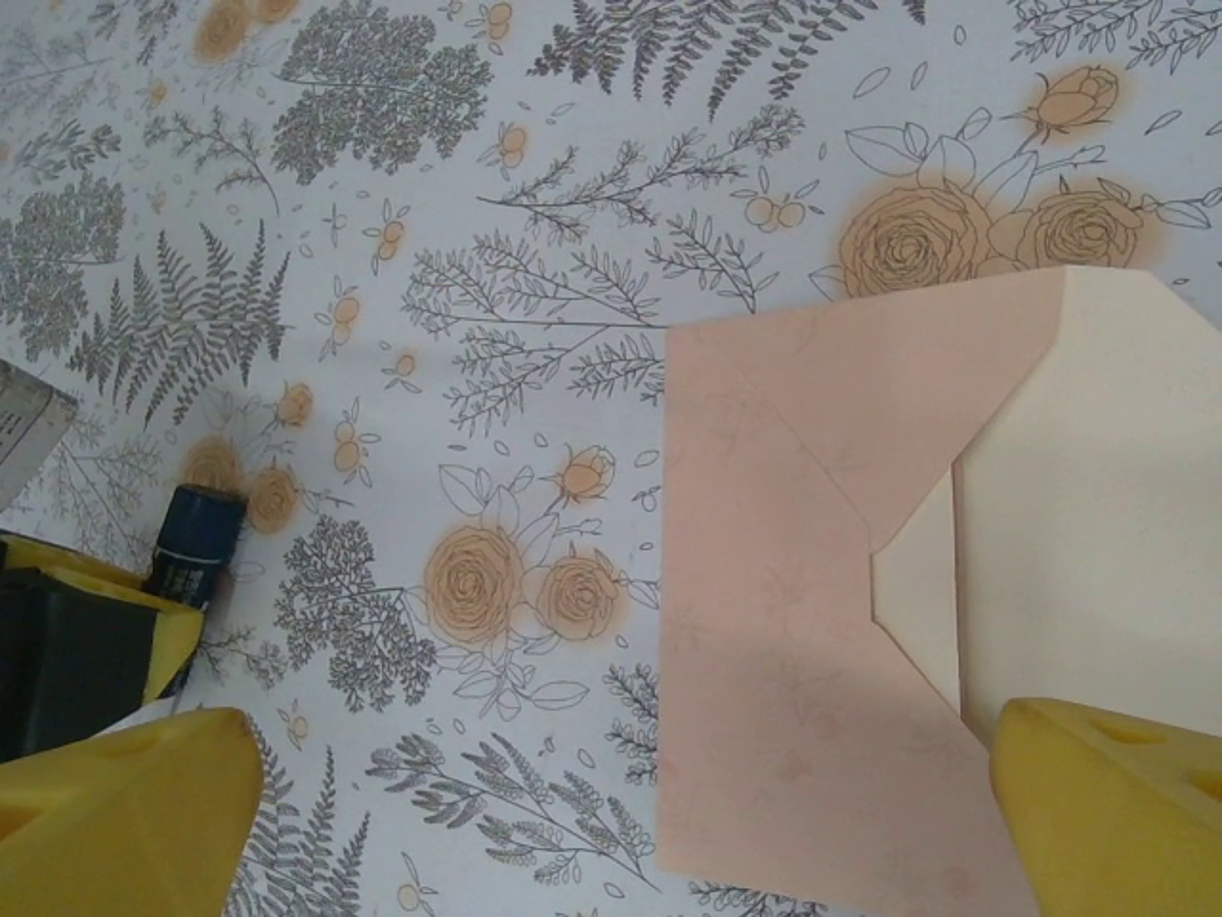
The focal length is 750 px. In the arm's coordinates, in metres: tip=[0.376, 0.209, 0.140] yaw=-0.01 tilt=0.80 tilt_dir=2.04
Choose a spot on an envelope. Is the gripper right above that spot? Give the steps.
Envelope: at (802, 575)
Going straight down, the gripper lands at: (813, 688)
Gap right in the image ≈ 0.000 m
Gap up in the image ≈ 0.030 m
Image right, in the arm's axes = (cos(yaw), sin(yaw)) = (cos(-0.01), sin(-0.01)) = (1.000, -0.010)
Image up, in the arm's axes = (-sin(yaw), cos(yaw)) = (0.010, 1.000)
Move = gap right × image right + gap up × image up = 0.000 × (1.000, -0.010) + 0.030 × (0.010, 1.000) = (0.000, 0.030) m
Goal = tip + move = (0.376, 0.209) + (0.000, 0.030) = (0.376, 0.239) m
Distance to move = √(0.000² + 0.030²) = 0.030 m
Lined up (within 0.02 m)? 0.030 ≥ 0.02, so no
